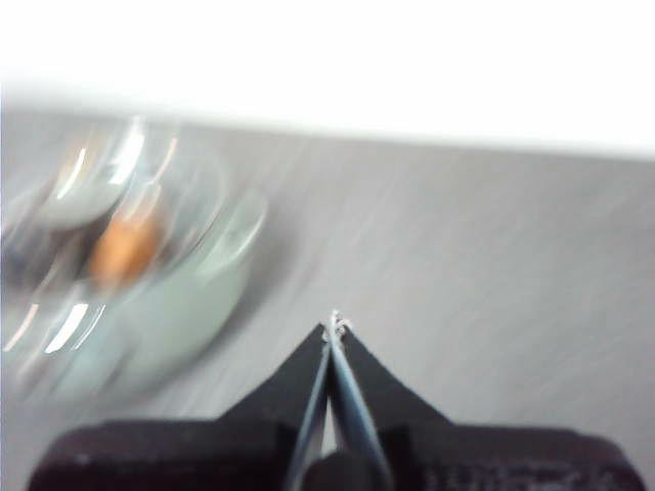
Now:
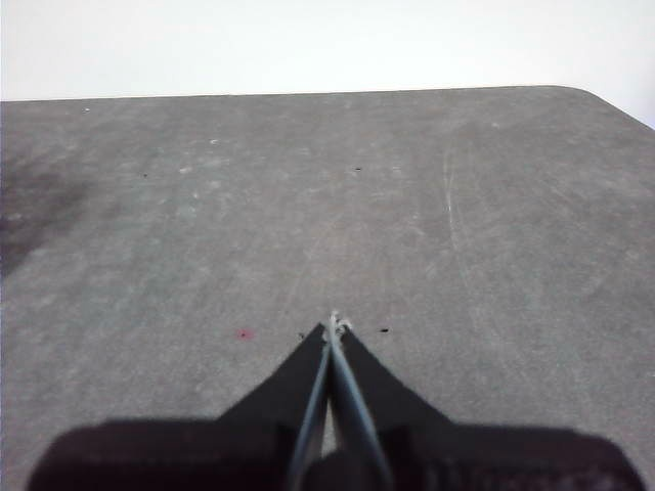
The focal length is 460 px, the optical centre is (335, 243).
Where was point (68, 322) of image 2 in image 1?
hidden
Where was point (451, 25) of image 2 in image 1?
[632, 94]
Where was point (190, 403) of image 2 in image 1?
hidden
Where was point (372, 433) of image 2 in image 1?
on the gripper
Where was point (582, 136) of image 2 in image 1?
out of view
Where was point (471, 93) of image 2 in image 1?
[637, 160]
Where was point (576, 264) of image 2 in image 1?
out of view
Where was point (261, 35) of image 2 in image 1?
[440, 84]
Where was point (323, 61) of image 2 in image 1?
[493, 111]
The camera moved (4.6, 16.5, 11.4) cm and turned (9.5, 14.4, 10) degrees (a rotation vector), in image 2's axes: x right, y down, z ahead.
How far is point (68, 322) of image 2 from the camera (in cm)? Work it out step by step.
In image 1: hidden, so can't triangulate
Depth by eye ≈ 30.2 cm
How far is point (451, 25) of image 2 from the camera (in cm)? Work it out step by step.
In image 1: (632, 94)
Lens distortion: small
Corrected for the turn = (632, 94) rotated by (-9.5, -14.4, -10) degrees = (462, 153)
Parallax in y = 153 − 25 = 128 px
Pixels from centre = 153 − 243 = -90 px
Depth = (focal length × move down − pixels from centre × move ahead) ÷ parallax = (460 × 16.5 − (-90) × 11.4) ÷ 128 = (7590 − (-1026)) ÷ 128 = 8616 ÷ 128 = 67.3 cm
